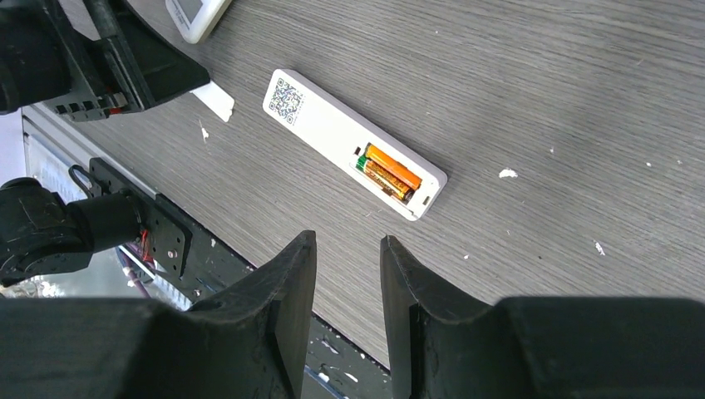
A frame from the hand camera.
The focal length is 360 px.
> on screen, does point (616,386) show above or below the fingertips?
below
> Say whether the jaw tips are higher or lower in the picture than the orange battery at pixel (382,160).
lower
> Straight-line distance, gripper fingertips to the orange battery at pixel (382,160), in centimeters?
approx 10.2 cm
